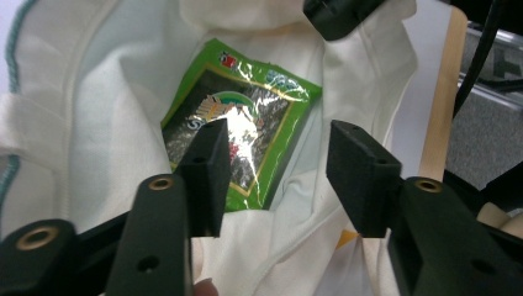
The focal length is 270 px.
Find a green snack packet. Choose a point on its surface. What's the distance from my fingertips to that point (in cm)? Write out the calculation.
Where the fingertips would meet: at (273, 136), depth ≈ 10.8 cm
Green snack packet: at (237, 89), depth ≈ 22.8 cm
Forward = object depth - fingertip depth = 22.8 - 10.8 = 12.0 cm
Right of the fingertips ≈ -2.5 cm
Down from the fingertips ≈ -4.5 cm
Distance = √(forward² + right² + down²) = √(12.0² + (-2.5)² + (-4.5)²) = 13.1 cm
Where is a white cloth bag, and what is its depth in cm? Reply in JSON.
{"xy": [100, 52], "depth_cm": 14.6}
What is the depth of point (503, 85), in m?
1.08
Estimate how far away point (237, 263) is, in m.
0.15
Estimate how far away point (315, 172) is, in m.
0.20
